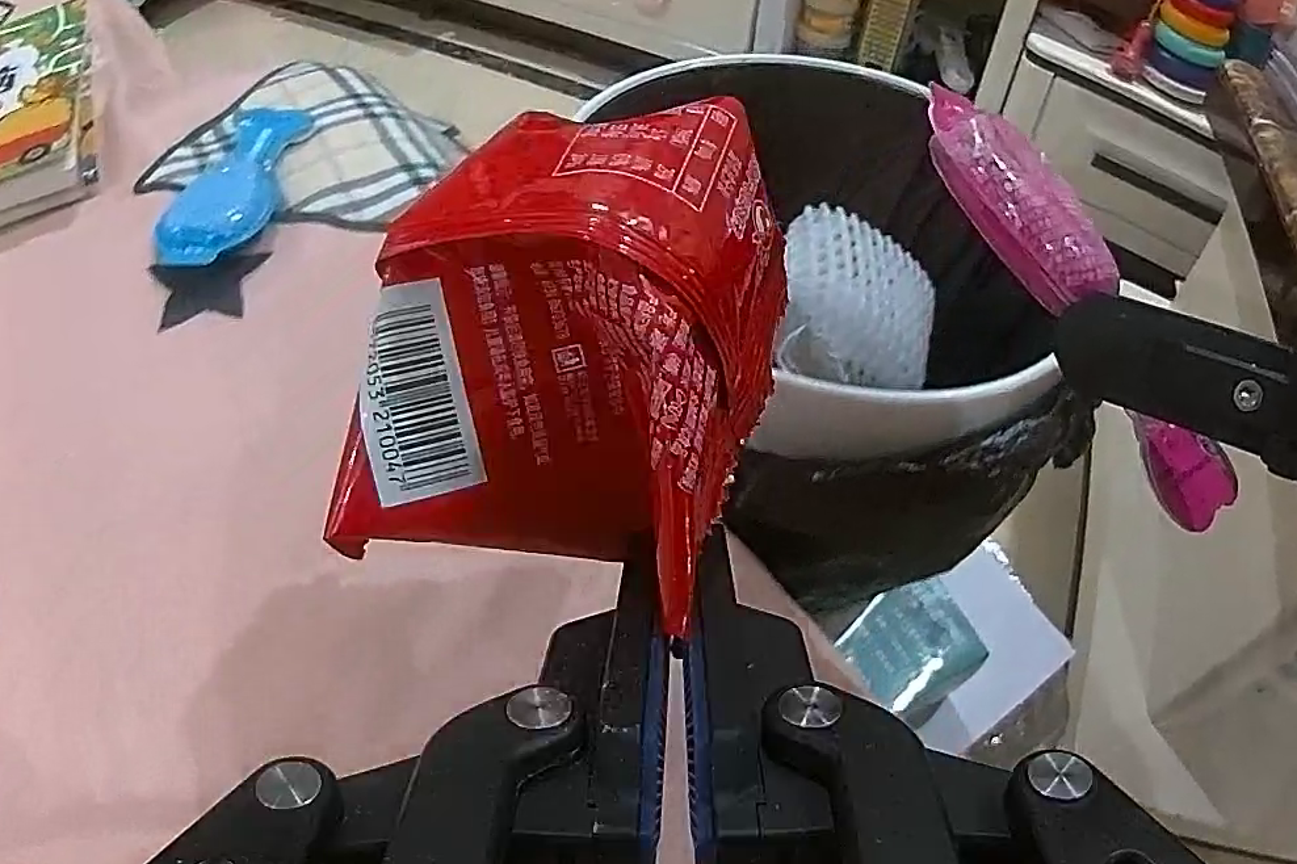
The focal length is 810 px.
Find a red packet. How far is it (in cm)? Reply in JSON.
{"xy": [583, 292], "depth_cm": 9.9}
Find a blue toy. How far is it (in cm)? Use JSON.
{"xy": [233, 196], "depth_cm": 25.8}
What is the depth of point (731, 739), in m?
0.076
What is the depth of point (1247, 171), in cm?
56.7
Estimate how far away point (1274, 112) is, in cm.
59.4
